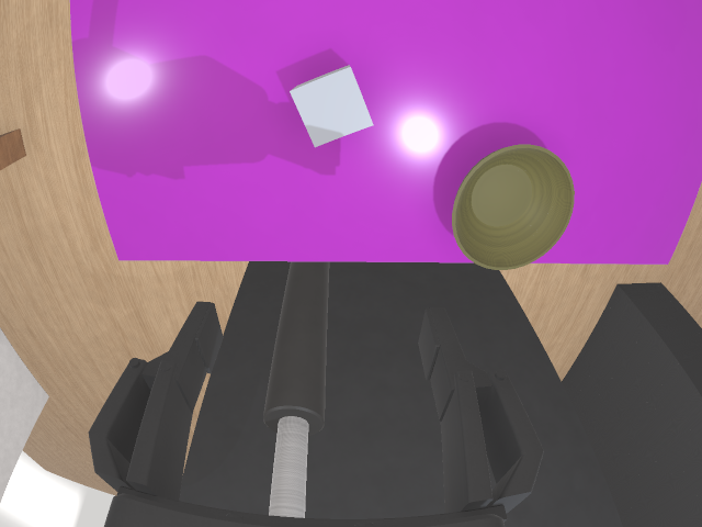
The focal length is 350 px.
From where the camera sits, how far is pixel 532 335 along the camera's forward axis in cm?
74.5

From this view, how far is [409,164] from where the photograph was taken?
0.283m

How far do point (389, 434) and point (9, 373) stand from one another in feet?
8.524

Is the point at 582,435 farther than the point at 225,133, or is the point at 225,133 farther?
the point at 582,435

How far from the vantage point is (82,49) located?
0.665 ft

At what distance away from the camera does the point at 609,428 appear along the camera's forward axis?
128.1 centimetres

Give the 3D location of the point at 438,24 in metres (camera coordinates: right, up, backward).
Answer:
(0.066, 0.181, -0.217)

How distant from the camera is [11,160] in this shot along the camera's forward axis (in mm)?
839

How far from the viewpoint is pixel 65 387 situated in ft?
5.784

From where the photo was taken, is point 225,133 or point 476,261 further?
point 476,261

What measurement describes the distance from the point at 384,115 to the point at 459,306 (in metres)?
0.660

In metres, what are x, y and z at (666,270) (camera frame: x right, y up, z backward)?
(1.680, -0.038, -1.336)

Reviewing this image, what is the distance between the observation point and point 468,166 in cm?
28.4

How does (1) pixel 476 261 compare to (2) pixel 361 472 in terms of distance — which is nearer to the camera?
(1) pixel 476 261

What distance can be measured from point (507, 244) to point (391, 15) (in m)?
0.225

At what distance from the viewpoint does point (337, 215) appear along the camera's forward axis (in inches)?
12.13

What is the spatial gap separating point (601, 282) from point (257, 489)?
161.9 cm

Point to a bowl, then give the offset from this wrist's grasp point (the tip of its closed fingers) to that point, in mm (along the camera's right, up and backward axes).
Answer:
(512,206), offset (166, 82, -139)

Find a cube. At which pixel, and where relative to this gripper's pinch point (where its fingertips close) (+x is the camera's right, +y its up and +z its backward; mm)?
(331, 105), offset (3, 132, -52)
